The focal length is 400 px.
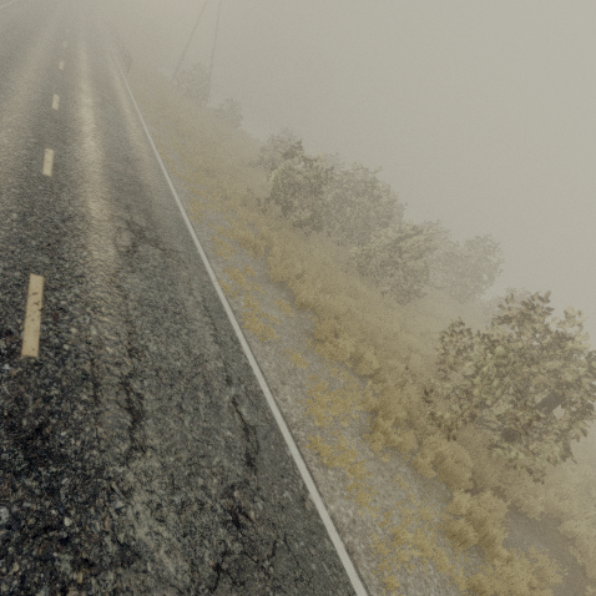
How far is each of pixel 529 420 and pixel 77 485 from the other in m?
7.90

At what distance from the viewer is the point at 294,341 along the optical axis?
920cm

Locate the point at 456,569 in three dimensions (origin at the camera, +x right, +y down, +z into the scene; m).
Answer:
(2.36, 4.08, 6.08)

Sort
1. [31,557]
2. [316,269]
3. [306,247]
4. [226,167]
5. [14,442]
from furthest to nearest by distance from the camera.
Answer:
[226,167], [306,247], [316,269], [14,442], [31,557]

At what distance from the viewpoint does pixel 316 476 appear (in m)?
5.93

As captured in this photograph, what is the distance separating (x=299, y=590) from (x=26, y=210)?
296 inches

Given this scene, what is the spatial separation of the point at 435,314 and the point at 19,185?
1505 centimetres

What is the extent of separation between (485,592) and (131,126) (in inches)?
719

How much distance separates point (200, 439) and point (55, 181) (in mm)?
7041

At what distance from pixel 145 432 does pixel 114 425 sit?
37cm

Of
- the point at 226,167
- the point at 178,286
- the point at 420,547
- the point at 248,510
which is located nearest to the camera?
the point at 248,510

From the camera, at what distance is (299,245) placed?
15432mm

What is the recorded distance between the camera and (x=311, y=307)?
10919 millimetres

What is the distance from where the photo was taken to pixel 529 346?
30.6 feet

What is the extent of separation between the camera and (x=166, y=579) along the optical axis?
11.2ft

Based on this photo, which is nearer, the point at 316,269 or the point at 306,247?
the point at 316,269

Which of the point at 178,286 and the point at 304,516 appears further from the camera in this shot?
the point at 178,286

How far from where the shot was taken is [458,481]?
26.6 feet

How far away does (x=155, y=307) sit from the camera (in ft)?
22.3

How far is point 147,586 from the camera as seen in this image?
329 centimetres

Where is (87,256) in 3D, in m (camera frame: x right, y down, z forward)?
(-3.81, -0.75, 6.89)

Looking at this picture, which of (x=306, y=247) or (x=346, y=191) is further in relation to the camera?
(x=346, y=191)
